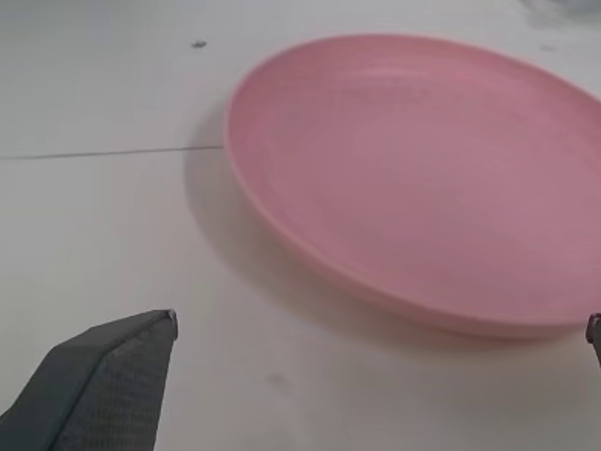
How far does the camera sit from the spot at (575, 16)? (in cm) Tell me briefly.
It's 45.2 cm away.

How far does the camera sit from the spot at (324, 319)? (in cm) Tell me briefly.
It's 20.6 cm away.

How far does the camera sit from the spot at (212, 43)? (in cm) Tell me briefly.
It's 34.6 cm away.

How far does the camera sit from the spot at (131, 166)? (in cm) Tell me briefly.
It's 25.7 cm away.

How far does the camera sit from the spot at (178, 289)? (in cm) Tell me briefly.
It's 21.0 cm away.

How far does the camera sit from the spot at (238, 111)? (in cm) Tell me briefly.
It's 25.4 cm away.

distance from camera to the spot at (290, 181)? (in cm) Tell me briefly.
24.8 cm or so.

